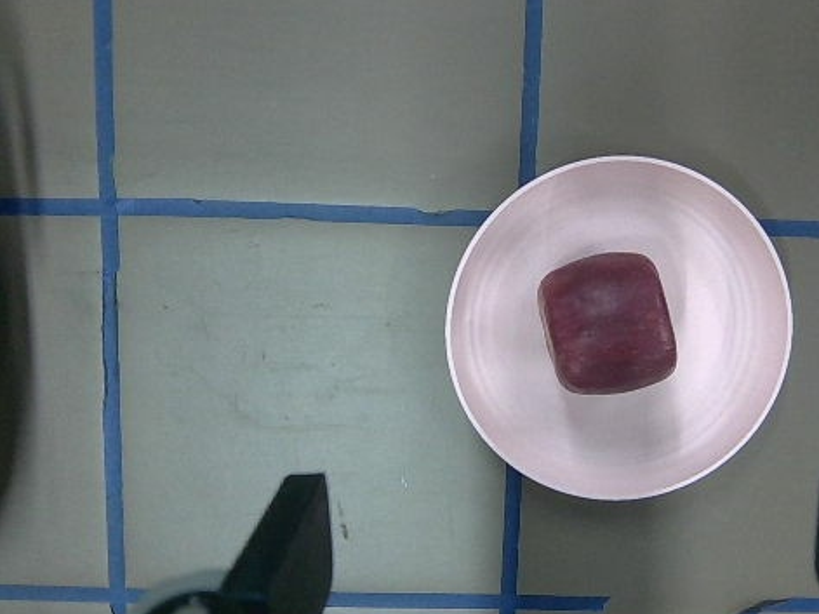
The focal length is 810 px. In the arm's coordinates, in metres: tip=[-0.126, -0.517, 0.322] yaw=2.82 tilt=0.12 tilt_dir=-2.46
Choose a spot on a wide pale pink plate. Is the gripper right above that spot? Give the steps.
Wide pale pink plate: at (644, 442)
Where the gripper would land: (512, 304)
Gap right in the picture ≈ 0.077 m
Gap up in the picture ≈ -0.084 m
Picture right, in the arm's axes = (cos(yaw), sin(yaw)) = (cos(2.82), sin(2.82)) = (-0.949, 0.316)
Picture up, in the arm's axes = (-sin(yaw), cos(yaw)) = (-0.316, -0.949)
Move = gap right × picture right + gap up × picture up = 0.077 × (-0.949, 0.316) + (-0.084) × (-0.316, -0.949) = (-0.047, 0.104) m
Target = tip + move = (-0.126, -0.517) + (-0.047, 0.104) = (-0.173, -0.413) m
Distance to move = √((-0.047)² + 0.104²) = 0.114 m
Lined up (within 0.02 m)? 0.114 ≥ 0.02, so no
